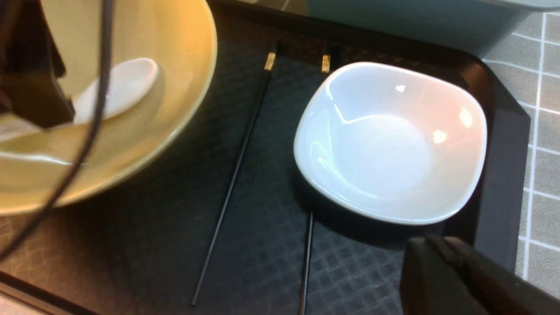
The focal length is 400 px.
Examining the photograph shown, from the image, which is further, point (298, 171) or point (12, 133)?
point (298, 171)

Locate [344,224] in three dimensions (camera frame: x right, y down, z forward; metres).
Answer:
(0.041, 0.044, 0.293)

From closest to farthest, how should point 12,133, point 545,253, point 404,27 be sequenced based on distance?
point 12,133, point 545,253, point 404,27

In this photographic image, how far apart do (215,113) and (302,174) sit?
96 mm

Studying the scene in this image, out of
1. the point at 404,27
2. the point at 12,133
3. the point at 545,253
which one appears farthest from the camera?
the point at 404,27

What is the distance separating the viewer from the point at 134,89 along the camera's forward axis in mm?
273

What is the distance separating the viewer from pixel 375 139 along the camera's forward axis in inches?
12.65

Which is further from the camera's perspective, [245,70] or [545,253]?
[245,70]

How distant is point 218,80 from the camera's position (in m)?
0.363

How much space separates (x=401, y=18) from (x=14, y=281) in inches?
14.19

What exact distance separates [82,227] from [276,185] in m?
0.150

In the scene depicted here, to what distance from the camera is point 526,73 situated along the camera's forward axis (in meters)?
0.352

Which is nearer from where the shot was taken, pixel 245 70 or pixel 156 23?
pixel 156 23

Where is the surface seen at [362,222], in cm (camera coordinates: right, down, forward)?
(5.5, 4.3, 29.3)

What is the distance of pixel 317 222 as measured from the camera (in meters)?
0.294

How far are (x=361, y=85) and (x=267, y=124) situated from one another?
8.4 cm

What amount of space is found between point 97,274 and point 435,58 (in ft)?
1.069

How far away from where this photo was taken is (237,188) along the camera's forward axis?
12.25 inches

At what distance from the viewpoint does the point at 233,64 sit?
0.372 meters

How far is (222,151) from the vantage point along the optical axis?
0.328m

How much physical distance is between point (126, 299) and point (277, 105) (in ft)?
0.628

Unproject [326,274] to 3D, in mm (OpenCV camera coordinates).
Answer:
(27, 77, 276)

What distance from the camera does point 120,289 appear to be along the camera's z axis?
0.278 m
